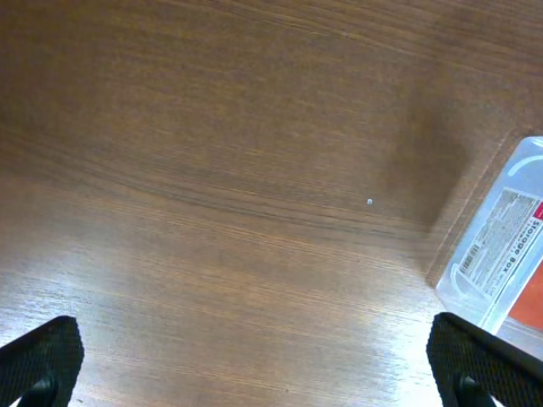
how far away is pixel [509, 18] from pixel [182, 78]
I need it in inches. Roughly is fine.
11 inches
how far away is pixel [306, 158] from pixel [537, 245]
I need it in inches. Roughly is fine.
7 inches
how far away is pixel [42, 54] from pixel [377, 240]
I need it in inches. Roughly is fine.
13 inches
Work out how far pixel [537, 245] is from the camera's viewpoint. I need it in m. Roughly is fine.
0.24 metres
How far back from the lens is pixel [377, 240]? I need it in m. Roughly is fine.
0.34 metres
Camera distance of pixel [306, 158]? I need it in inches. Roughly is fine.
13 inches
